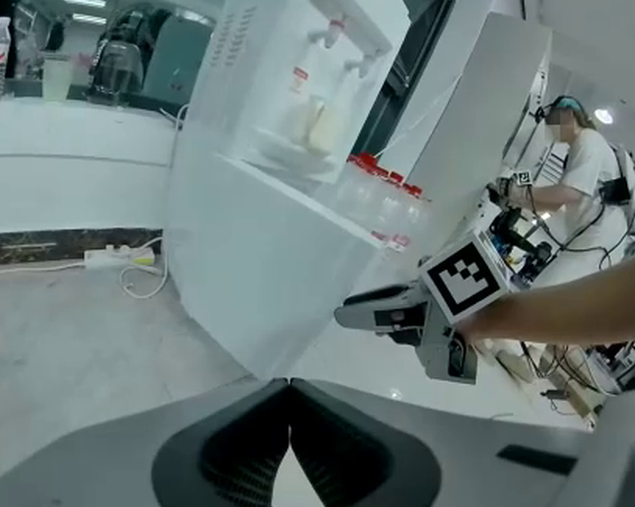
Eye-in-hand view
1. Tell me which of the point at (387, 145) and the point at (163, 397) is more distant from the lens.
point at (387, 145)
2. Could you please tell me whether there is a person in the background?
Yes, there is.
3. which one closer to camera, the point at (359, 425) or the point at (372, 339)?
point at (359, 425)
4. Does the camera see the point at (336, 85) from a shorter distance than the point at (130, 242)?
Yes.
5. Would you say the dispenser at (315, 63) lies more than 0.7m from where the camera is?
No.
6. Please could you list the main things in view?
Water dispenser, red-capped bottles, white counter, power strip, gripper devices, square marker, an arm, a person.
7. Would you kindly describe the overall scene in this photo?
The tilted view shows an indoor room with a white water dispenser standing beside a white counter, and clear bottles with red caps next to it. An arm reaches in from the right with a gripper device bearing a black-and-white marker, while a person in a white shirt stands in the background near some equipment. The dark jaws of another gripper are at the bottom edge.
